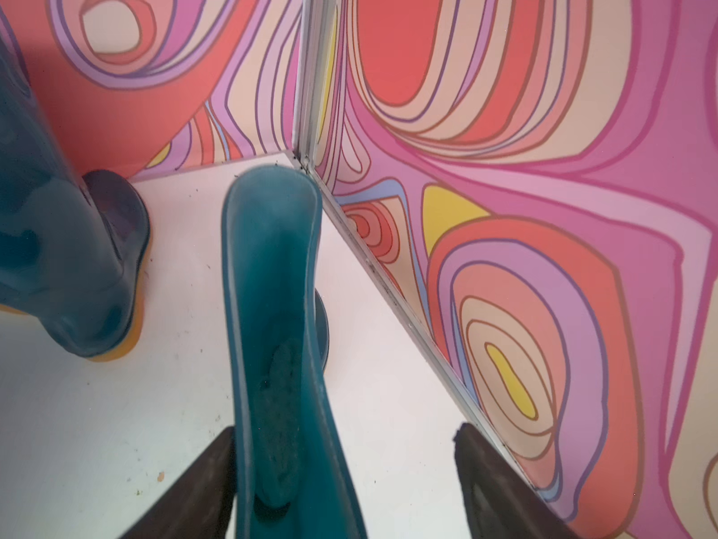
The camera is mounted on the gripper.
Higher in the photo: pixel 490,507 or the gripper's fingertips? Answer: The gripper's fingertips
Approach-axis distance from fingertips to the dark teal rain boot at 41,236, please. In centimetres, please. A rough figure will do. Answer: 14 centimetres
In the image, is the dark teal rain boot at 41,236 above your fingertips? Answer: Yes
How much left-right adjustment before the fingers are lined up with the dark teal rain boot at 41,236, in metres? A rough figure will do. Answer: Left 0.22 metres
